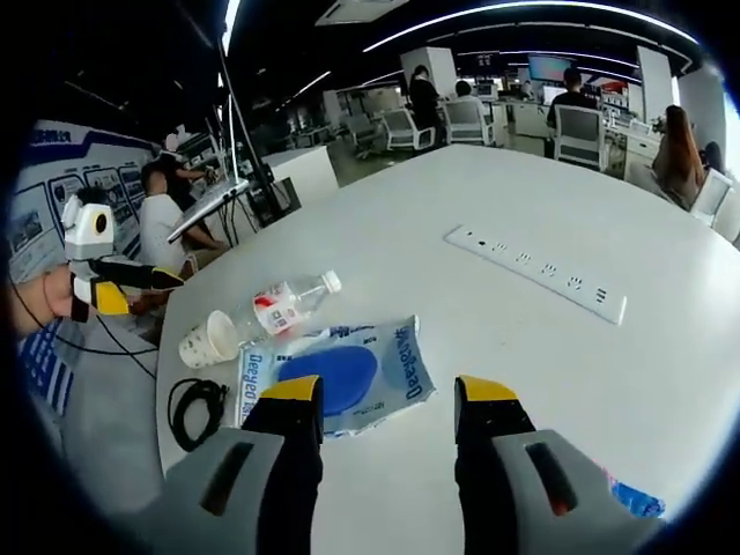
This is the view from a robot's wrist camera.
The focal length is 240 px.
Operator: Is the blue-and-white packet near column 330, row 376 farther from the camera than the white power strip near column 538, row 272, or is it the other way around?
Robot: white power strip
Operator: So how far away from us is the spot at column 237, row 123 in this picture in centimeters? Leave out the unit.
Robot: 52.4
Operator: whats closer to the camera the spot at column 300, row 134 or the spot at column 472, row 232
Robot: spot at column 472, row 232
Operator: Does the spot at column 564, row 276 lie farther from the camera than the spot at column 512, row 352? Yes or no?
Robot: yes
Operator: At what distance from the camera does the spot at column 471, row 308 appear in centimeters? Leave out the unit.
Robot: 26.8
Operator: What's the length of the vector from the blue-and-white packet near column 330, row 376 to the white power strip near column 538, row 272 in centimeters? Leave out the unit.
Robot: 28.7
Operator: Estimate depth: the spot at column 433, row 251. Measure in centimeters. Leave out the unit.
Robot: 37.0
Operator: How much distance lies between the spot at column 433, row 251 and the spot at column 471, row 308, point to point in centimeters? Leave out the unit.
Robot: 12.7
